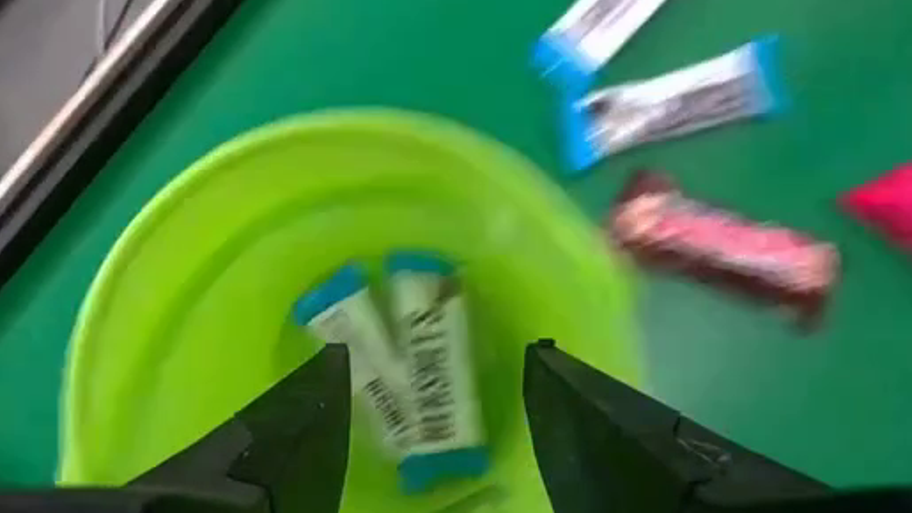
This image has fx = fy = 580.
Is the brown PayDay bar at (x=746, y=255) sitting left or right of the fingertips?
Right

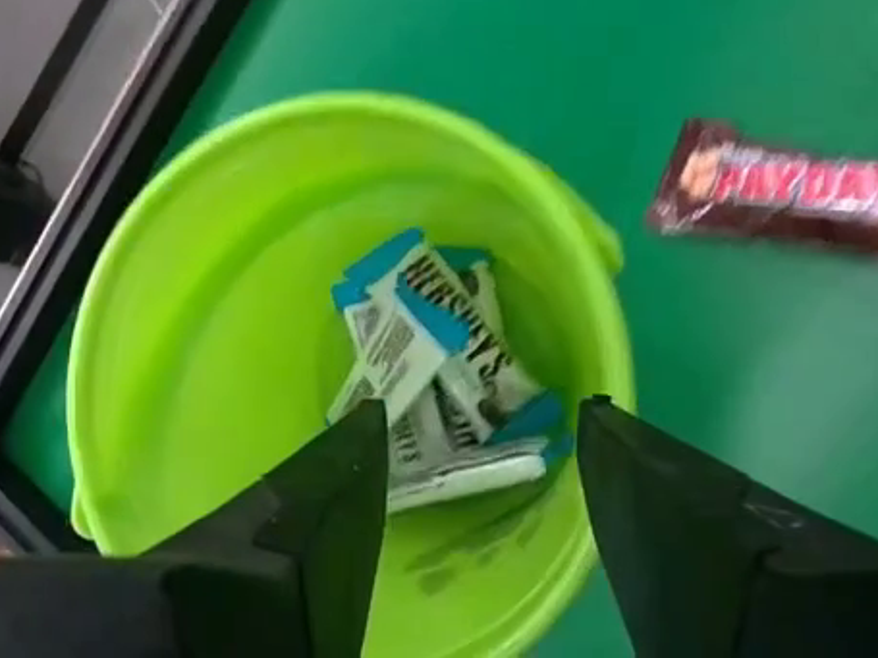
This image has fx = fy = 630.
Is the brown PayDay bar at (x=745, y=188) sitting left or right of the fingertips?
Right

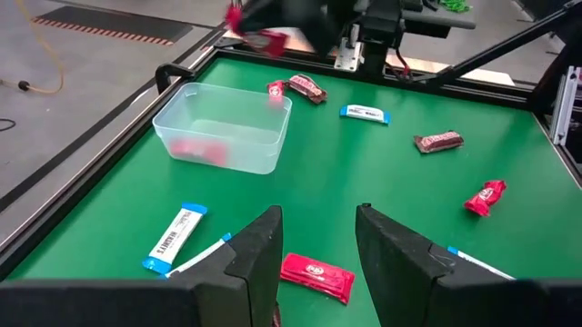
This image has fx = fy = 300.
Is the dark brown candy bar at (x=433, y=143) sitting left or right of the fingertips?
Right

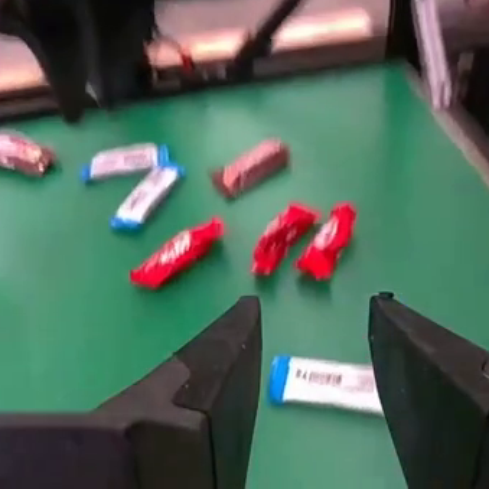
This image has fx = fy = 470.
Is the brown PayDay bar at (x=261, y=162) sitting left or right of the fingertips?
Left

